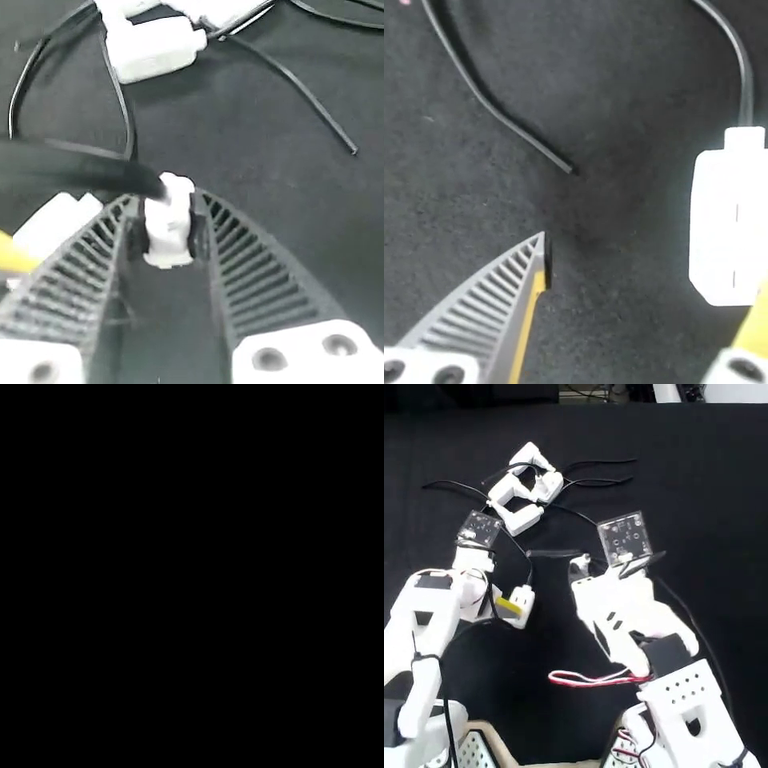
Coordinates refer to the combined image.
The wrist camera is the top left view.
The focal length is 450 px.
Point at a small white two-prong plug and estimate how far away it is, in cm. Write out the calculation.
Pixel: (170, 227)
Opposite edges: (145, 220), (191, 221)
Span in pixels = √((191 - 145)² + (221 - 220)²) = 46 px
Physical span ≈ 1.3 cm
Distance = focal length × physical span / span in pixels = 450 × 1.3 / 46 = 12.7 cm
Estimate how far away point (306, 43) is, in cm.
28.5
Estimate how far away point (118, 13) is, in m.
0.278
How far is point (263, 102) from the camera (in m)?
0.268
